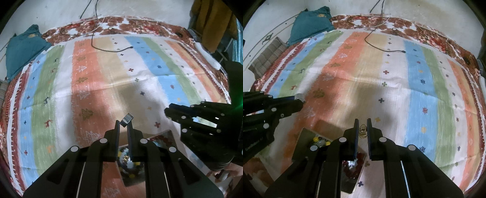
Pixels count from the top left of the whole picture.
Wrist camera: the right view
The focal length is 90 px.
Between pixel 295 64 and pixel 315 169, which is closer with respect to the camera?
pixel 315 169

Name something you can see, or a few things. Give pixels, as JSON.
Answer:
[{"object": "teal cloth", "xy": [311, 23]}]

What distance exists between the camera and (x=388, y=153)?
0.203 feet

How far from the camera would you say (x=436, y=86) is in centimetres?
28.4

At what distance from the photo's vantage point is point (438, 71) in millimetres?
332

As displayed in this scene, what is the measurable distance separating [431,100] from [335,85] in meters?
0.319

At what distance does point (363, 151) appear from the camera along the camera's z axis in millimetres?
196

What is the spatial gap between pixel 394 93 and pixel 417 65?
0.649 feet

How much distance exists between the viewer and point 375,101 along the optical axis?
25.8 centimetres

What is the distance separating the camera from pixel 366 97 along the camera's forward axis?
0.266 metres

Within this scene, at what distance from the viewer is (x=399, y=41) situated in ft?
1.418

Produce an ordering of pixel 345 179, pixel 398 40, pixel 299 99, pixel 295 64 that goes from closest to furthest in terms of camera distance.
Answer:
pixel 299 99
pixel 345 179
pixel 295 64
pixel 398 40

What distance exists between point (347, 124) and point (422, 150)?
21.3 centimetres

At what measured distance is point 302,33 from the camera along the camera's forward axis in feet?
1.559

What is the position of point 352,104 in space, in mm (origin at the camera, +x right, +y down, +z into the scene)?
(-32, 14, 255)

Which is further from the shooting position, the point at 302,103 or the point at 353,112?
the point at 353,112

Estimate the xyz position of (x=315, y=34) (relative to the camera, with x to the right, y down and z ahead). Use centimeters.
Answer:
(-36.8, -48.5, 49.7)

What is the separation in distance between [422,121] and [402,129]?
0.230 feet
